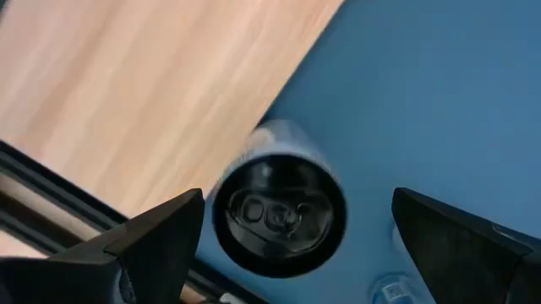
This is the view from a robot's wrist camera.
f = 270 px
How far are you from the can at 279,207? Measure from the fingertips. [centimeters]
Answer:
0.8 centimeters
